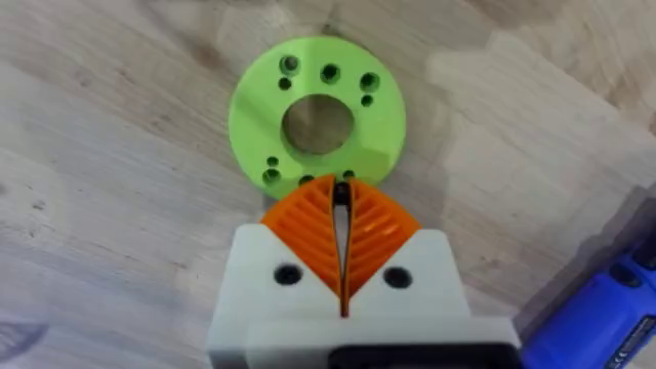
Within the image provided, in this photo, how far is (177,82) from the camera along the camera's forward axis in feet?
0.637

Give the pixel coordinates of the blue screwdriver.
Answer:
(606,306)

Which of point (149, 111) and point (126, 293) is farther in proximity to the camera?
point (126, 293)

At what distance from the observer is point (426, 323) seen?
0.107 metres

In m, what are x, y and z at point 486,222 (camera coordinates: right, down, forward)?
(0.098, 0.028, 0.239)

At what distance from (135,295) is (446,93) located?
0.230 metres

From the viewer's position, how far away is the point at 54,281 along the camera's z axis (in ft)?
0.774

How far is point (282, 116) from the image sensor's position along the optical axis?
0.602 feet

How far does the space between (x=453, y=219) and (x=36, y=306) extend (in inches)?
10.79

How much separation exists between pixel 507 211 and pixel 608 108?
0.264ft

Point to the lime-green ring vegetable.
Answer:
(318,108)

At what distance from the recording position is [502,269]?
0.254 m

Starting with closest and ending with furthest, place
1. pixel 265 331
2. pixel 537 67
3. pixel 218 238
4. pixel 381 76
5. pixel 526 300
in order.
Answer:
pixel 265 331
pixel 381 76
pixel 537 67
pixel 218 238
pixel 526 300

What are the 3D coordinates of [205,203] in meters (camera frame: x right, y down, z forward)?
(-0.075, 0.014, 0.221)

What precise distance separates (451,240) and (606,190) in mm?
101

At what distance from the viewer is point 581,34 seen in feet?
0.649

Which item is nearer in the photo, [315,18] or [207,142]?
[315,18]

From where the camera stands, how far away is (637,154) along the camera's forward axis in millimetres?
227

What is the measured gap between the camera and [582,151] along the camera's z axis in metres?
0.224
